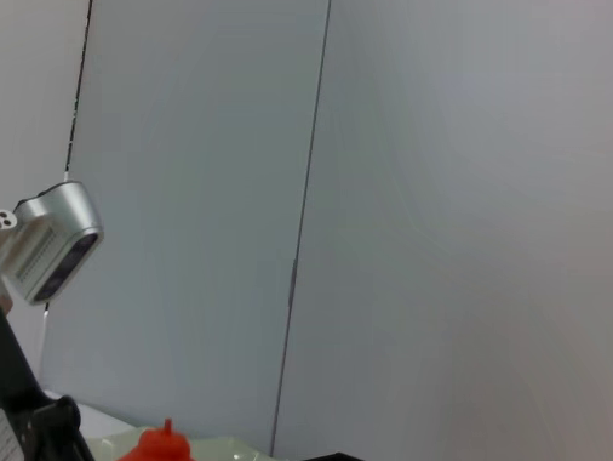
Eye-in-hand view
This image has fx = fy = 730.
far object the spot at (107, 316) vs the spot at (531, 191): The spot at (107, 316)
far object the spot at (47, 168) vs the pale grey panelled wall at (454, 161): The spot at (47, 168)
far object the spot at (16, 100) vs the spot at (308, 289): The spot at (16, 100)
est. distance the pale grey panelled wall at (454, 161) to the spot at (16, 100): 59.1 cm
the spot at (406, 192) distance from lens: 70.9 cm
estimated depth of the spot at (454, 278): 66.9 cm
